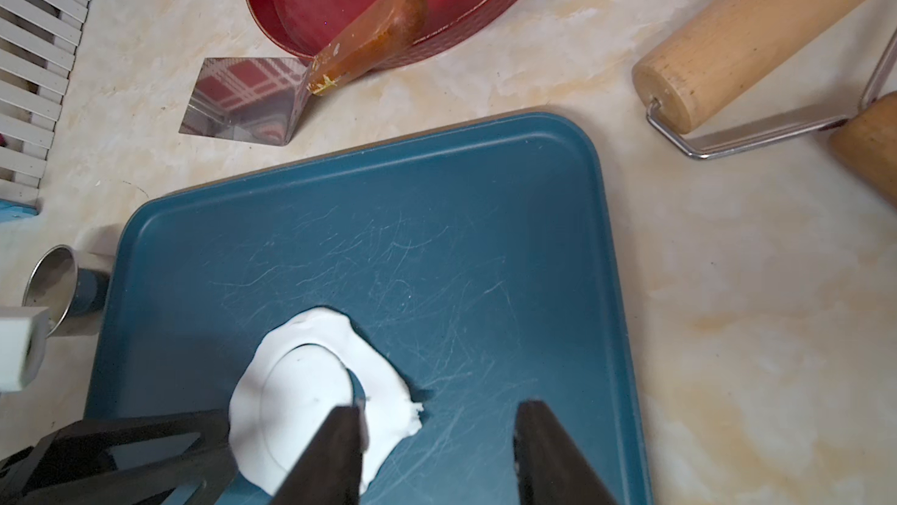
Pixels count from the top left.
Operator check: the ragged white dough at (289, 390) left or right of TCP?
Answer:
left
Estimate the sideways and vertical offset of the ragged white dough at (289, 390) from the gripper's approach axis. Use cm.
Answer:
left 9 centimetres; down 11 centimetres
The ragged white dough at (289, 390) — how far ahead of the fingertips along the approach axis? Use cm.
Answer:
about 11 centimetres
